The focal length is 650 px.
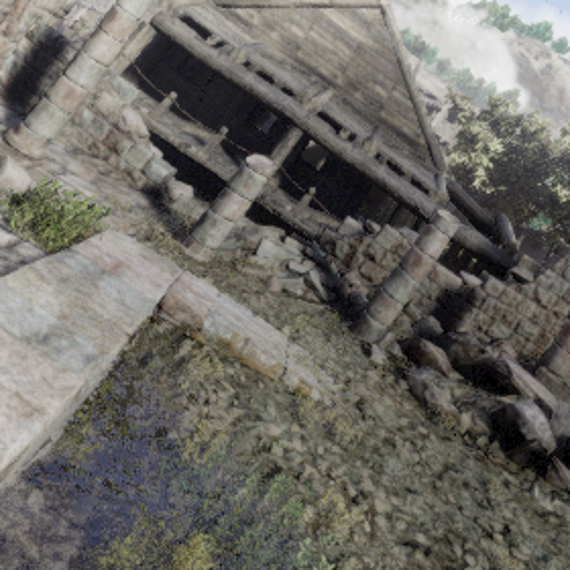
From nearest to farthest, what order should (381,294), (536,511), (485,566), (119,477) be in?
1. (119,477)
2. (485,566)
3. (536,511)
4. (381,294)

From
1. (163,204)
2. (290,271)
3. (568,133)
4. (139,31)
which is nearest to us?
(290,271)

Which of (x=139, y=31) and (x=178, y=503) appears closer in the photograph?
(x=178, y=503)

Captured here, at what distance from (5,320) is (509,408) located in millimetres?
7676

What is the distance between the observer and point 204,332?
368 inches

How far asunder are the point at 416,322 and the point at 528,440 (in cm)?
394

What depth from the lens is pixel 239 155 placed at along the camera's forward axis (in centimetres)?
1860

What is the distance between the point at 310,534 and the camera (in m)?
6.99

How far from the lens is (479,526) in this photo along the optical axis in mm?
8476

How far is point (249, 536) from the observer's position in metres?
6.44

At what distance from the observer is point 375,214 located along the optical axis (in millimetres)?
30889

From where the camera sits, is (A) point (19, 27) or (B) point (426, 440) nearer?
(B) point (426, 440)

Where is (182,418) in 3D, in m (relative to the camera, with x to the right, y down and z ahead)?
(-1.02, 1.33, 7.61)

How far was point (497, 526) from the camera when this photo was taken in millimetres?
8605

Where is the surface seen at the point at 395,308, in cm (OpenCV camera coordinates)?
(210, 37, 1216)

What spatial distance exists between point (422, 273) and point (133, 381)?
6.05 metres

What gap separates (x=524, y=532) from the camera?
29.1 feet

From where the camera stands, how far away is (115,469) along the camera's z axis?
20.9ft

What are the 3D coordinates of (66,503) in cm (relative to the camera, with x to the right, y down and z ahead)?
(-158, 156, 566)

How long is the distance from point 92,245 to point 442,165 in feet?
40.1

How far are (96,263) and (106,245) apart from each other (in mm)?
896

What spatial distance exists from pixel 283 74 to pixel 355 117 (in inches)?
99.6

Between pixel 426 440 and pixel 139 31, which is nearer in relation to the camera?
pixel 426 440
